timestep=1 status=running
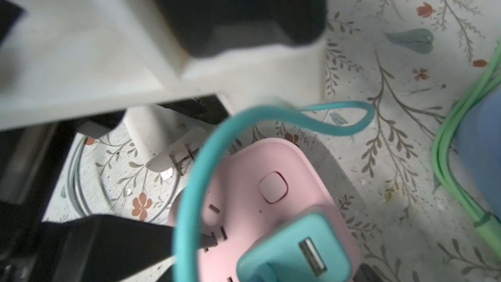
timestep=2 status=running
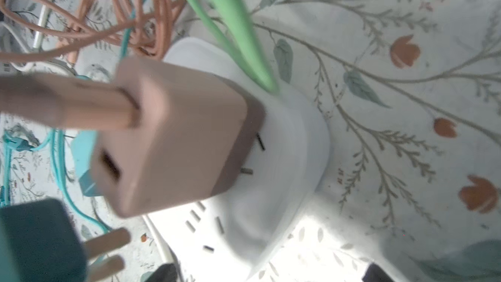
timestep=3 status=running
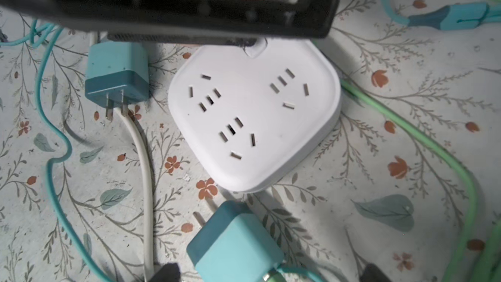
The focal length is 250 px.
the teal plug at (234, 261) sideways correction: Left by 2 centimeters.
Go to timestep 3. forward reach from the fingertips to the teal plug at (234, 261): 3 centimeters.
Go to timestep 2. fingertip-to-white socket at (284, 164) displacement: Right by 1 centimeter, then up by 3 centimeters, then forward by 2 centimeters.
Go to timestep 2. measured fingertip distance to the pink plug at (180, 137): 6 centimeters.
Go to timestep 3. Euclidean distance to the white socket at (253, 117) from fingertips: 8 centimeters.
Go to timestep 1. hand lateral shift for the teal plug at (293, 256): Right by 1 centimeter.
